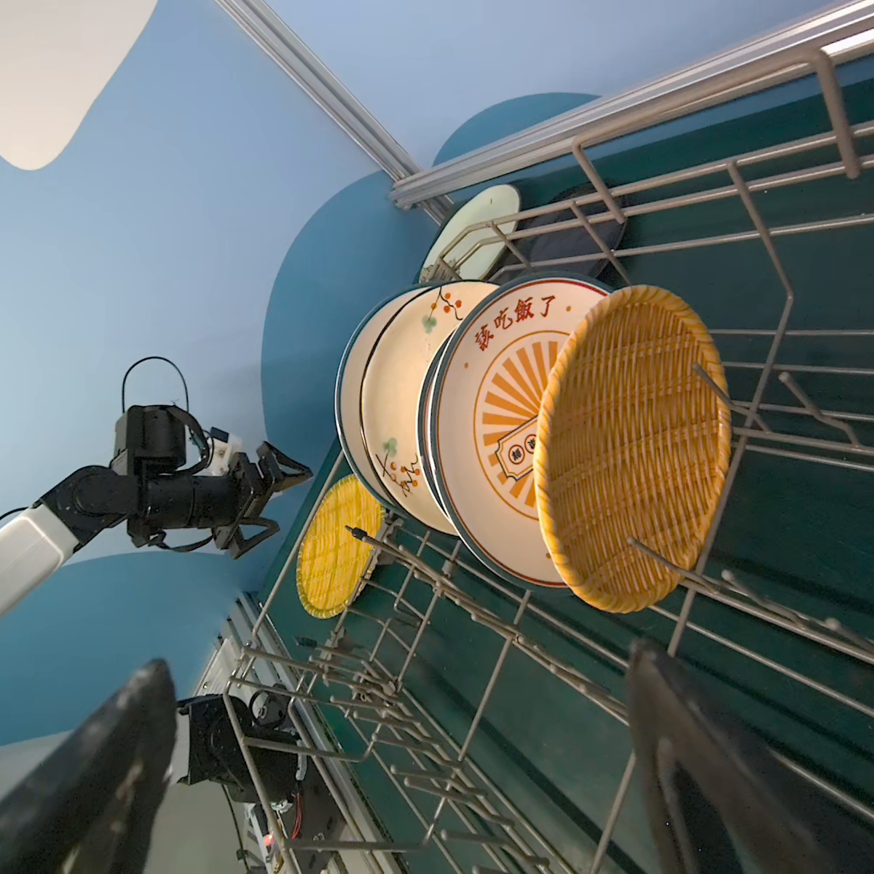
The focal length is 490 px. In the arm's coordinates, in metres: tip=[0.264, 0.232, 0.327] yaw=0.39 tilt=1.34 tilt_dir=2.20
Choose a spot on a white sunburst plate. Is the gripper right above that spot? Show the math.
White sunburst plate: pixel (488, 380)
Spot straight below the gripper: (810, 814)
Error right in the picture ≈ -0.039 m
Error up in the picture ≈ 0.208 m
Picture right, in the arm's axes = (cos(yaw), sin(yaw)) = (cos(0.39), sin(0.39)) = (0.925, 0.380)
Picture up, in the arm's axes = (-sin(yaw), cos(yaw)) = (-0.380, 0.925)
Move = error right · picture right + error up · picture up = -0.039 · (0.925, 0.380) + 0.208 · (-0.380, 0.925) = (-0.115, 0.178) m
Target = tip + move = (0.264, 0.232) + (-0.115, 0.178) = (0.149, 0.410) m
Distance to move = √((-0.115)² + 0.178²) = 0.212 m
Lined up (within 0.02 m)? 0.212 ≥ 0.02, so no
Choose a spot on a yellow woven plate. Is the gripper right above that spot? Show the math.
Yellow woven plate: pixel (634, 420)
Spot straight below the gripper: (810, 814)
Error right in the picture ≈ 0.024 m (as if seen from straight overhead; perspective puts the point's pixel left of the landing spot)
Error up in the picture ≈ 0.165 m
Picture right, in the arm's axes = (cos(yaw), sin(yaw)) = (cos(0.39), sin(0.39)) = (0.925, 0.380)
Picture up, in the arm's axes = (-sin(yaw), cos(yaw)) = (-0.380, 0.925)
Move = error right · picture right + error up · picture up = 0.024 · (0.925, 0.380) + 0.165 · (-0.380, 0.925) = (-0.041, 0.162) m
Target = tip + move = (0.264, 0.232) + (-0.041, 0.162) = (0.223, 0.394) m
Distance to move = √((-0.041)² + 0.162²) = 0.167 m
Lined up (within 0.02 m)? 0.167 ≥ 0.02, so no
